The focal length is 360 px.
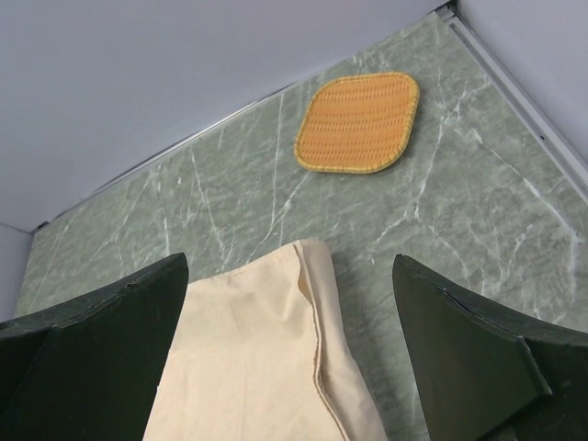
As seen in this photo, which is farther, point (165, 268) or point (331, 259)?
point (331, 259)

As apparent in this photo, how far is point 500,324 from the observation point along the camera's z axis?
7.6cm

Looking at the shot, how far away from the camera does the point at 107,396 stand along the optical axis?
3.55 inches

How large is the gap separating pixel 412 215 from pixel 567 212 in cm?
18.1

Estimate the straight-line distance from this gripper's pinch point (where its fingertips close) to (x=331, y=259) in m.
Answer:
0.360

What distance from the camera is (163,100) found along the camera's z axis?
2.468 ft

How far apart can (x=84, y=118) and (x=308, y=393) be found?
0.709m

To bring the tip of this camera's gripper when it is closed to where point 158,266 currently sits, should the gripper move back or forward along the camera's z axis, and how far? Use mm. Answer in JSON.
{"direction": "back", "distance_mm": 26}

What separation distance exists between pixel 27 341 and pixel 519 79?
2.159 feet

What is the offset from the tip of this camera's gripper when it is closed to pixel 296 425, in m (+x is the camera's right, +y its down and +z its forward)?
(-0.001, 0.212, 0.249)

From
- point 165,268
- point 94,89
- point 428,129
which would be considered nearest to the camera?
point 165,268

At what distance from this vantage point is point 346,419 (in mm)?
364

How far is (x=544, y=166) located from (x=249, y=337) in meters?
0.439

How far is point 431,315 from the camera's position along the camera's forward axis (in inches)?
4.15

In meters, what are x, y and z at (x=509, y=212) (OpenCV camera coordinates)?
(0.262, -0.008, 0.451)

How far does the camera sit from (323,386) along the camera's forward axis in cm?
38.8

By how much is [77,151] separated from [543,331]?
954 mm

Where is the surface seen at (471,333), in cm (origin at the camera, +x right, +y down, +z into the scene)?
(3.8, 2.6, 8.0)

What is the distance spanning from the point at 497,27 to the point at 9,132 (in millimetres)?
942

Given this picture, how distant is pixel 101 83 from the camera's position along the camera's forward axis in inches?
27.23

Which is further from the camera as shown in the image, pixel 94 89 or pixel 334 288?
pixel 94 89

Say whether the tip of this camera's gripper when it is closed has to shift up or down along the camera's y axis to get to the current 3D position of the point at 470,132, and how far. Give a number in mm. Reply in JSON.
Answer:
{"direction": "up", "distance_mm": 144}

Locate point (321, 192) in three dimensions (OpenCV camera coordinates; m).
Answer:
(0.032, -0.043, 0.598)

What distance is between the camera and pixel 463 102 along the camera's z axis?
1.810 feet

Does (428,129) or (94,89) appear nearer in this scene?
(428,129)

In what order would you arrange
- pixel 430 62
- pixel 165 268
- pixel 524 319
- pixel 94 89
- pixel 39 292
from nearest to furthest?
pixel 524 319
pixel 165 268
pixel 430 62
pixel 94 89
pixel 39 292

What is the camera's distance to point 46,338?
6.9 centimetres
